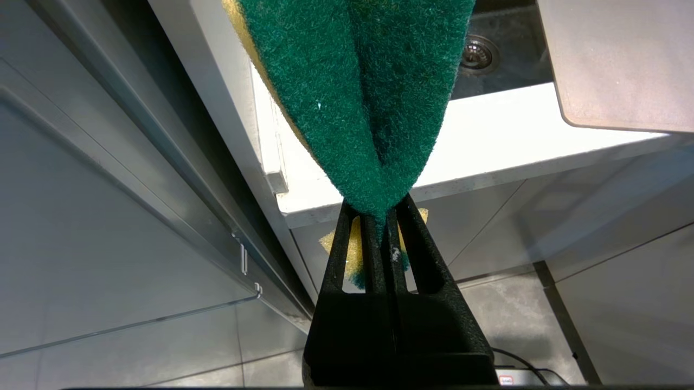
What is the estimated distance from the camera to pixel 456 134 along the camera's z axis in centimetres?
38.9

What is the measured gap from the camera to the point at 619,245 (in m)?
0.787

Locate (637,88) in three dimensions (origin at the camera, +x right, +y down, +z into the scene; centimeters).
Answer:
(34.4, -13.6, 41.5)

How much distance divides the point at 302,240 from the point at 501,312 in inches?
37.04

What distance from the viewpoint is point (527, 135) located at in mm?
388

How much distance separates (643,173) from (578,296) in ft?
1.880

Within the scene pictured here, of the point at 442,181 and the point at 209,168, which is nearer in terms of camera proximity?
the point at 209,168

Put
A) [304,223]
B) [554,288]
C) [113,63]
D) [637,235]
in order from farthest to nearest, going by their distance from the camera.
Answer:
1. [554,288]
2. [637,235]
3. [304,223]
4. [113,63]

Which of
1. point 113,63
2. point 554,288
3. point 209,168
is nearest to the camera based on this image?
point 113,63

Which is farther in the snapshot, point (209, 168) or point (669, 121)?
point (669, 121)

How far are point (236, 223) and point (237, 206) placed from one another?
0.016m

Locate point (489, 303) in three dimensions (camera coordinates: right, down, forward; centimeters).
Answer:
(45.9, 32.9, 114.3)

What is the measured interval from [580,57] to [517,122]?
13.5 centimetres

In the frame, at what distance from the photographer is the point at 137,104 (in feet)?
0.610

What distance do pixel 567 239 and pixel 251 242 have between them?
0.798m

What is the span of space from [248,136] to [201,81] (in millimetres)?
59

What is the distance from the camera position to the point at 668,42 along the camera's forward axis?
45.2 cm

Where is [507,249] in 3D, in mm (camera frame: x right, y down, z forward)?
(370, 112, 819)

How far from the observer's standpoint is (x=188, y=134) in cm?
24.1

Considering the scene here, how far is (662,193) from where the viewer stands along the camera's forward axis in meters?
0.633

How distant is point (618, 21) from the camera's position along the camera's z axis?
45.4cm

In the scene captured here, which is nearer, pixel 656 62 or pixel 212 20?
pixel 212 20

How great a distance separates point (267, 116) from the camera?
0.324m
